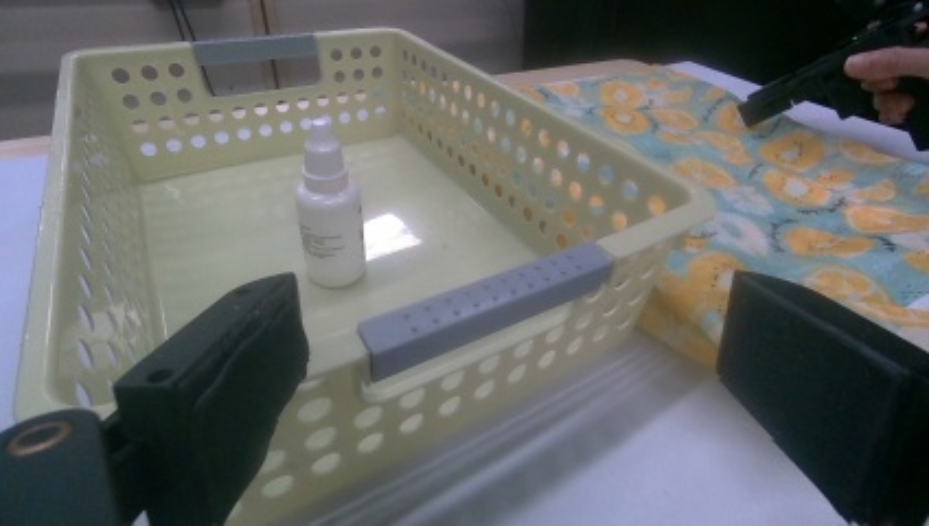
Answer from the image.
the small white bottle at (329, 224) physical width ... 2.9 centimetres
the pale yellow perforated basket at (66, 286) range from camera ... 12.9 centimetres
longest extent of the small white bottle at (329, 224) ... 8.3 centimetres
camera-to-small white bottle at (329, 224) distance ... 22.4 centimetres
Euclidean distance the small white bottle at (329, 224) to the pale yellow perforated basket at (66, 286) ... 10.8 centimetres
